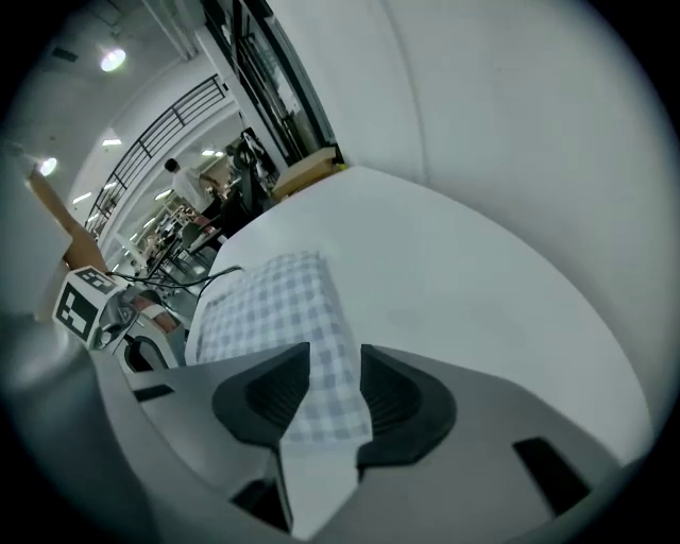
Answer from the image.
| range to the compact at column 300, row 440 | compact not visible |
| pixel of the cloth | column 271, row 309 |
